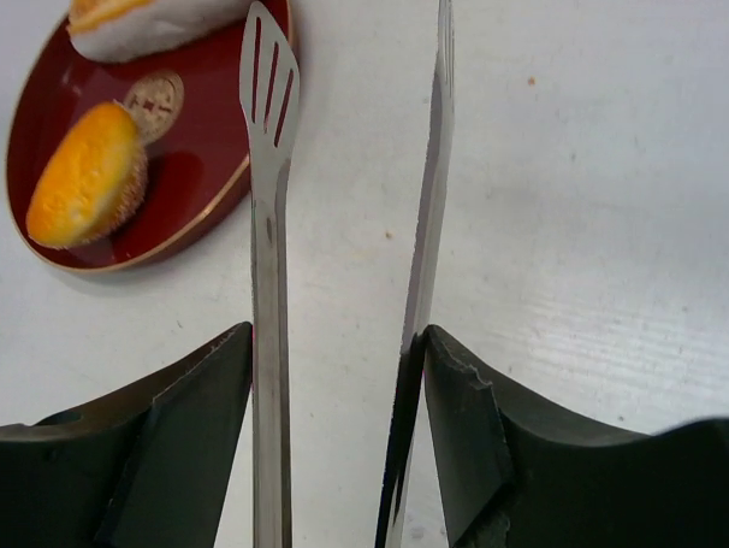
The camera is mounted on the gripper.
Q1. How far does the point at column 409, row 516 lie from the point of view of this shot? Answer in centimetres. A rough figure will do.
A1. Roughly 24 centimetres.

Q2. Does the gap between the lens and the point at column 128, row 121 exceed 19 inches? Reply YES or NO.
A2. NO.

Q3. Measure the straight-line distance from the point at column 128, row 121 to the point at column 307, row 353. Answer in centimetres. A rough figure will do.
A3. Roughly 22 centimetres.

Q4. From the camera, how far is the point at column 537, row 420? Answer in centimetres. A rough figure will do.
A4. Roughly 8 centimetres.

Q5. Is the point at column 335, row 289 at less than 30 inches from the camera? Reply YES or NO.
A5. YES.

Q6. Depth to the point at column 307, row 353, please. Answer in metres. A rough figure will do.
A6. Roughly 0.29 metres.

